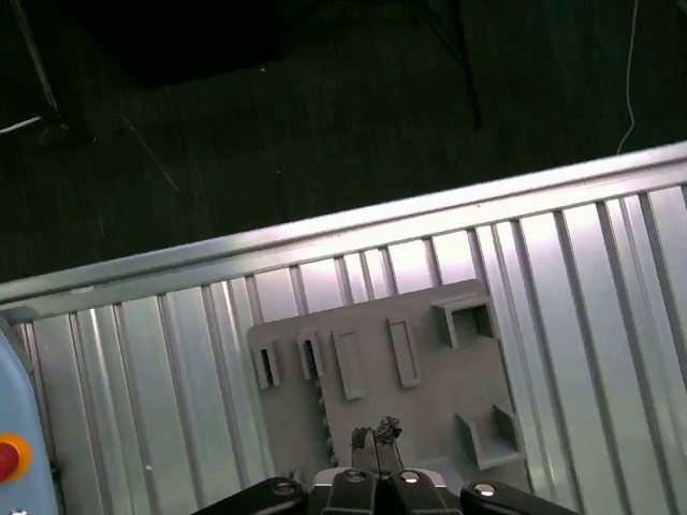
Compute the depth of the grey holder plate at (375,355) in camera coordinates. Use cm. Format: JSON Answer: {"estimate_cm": 36.1}
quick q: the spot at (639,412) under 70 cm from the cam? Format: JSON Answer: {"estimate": true}
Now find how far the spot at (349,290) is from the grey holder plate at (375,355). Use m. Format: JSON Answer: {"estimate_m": 0.060}
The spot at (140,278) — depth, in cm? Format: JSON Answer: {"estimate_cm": 37.7}
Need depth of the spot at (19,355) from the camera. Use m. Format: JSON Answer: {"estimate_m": 0.345}
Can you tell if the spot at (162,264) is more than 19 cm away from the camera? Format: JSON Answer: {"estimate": true}
